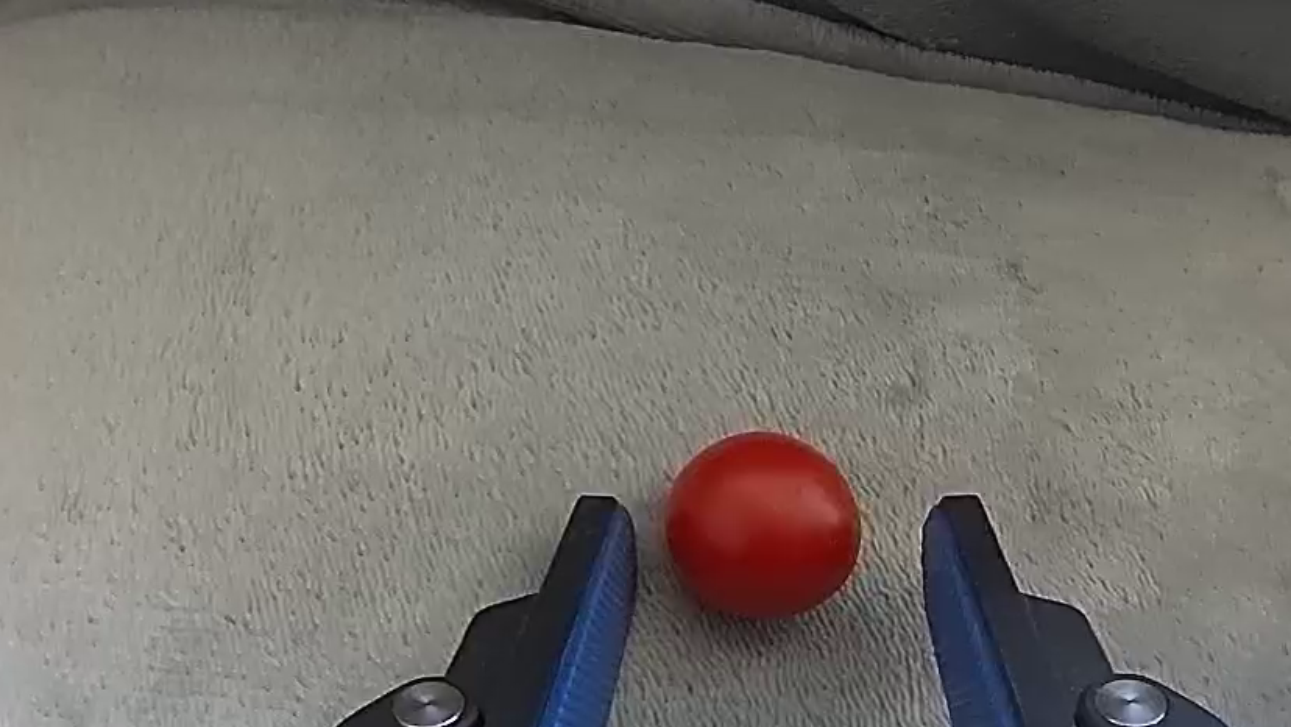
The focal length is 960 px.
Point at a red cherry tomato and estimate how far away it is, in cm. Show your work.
Location: (760, 509)
Edge pixels: (674, 560), (849, 490)
Size in the image = √((849 - 674)² + (560 - 490)²) = 188 px
Real size ≈ 2.4 cm
Depth = focal length × real size / size in the image = 960 × 2.4 / 188 = 12.3 cm
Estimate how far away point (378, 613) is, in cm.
11.3
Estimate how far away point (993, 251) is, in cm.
17.8
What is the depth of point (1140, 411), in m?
0.162
